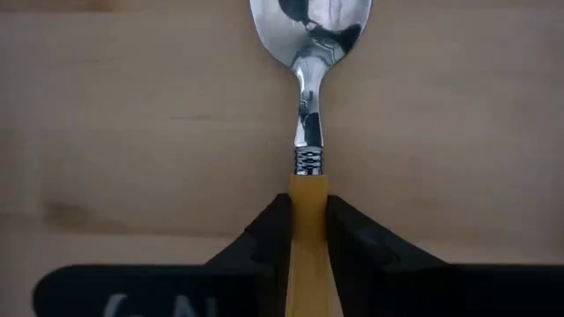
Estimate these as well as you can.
Distance of the point at <309, 202> from the lens?
A. 97 millimetres
B. 420 millimetres
C. 202 millimetres

A.

From the camera, how far is the point at <520, 129>?
A. 53 millimetres
B. 245 millimetres
C. 114 millimetres
D. 529 millimetres

C.

Let me check the distance from the point at <35, 32> to the point at <459, 151>.
A. 82 millimetres
B. 18 millimetres
C. 38 millimetres
D. 177 millimetres

D.

How far is the point at <367, 122> from where the picture was taken?
A. 256 millimetres
B. 172 millimetres
C. 115 millimetres

C.

The point at <459, 151> — depth?
A. 27 millimetres
B. 44 millimetres
C. 71 millimetres
D. 116 millimetres

D.

For the log: distance between the point at <436, 42> and the point at <367, 122>?
A. 146 millimetres
B. 40 millimetres
C. 76 millimetres

B.

What's the camera depth reading for the point at <241, 202>?
A. 59 millimetres
B. 254 millimetres
C. 123 millimetres
D. 28 millimetres

C.

